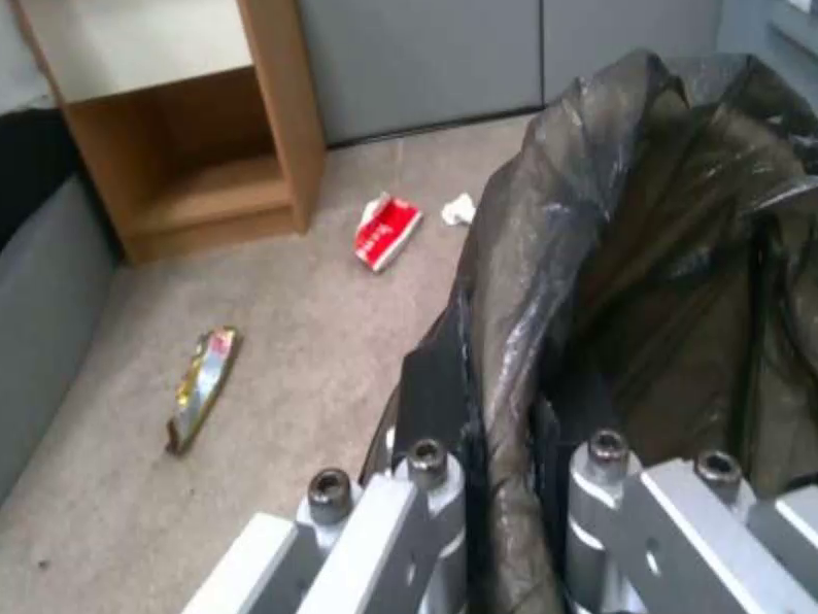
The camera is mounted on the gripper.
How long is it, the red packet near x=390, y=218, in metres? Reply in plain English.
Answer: The maximum extent of the red packet near x=390, y=218 is roughly 0.146 m.
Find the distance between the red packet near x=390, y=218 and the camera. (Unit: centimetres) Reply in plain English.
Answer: From where the picture was taken, the red packet near x=390, y=218 is about 102.1 cm away.
